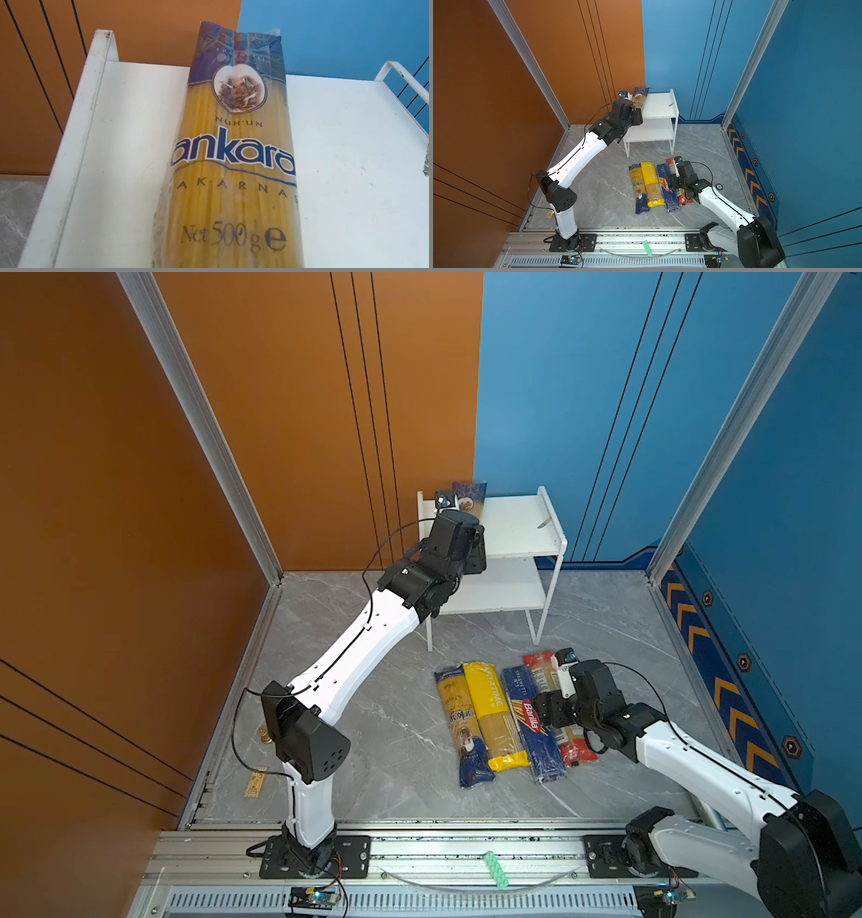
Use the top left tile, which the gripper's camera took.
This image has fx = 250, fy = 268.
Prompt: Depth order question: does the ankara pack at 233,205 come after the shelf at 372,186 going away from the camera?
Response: No.

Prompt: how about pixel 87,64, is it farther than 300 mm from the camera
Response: No.

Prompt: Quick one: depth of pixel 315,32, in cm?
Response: About 35.9 cm.

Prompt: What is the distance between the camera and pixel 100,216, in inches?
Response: About 5.4 in.

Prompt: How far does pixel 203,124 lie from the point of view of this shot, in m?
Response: About 0.149 m.

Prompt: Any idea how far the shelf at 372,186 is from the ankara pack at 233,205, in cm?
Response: About 12.4 cm.

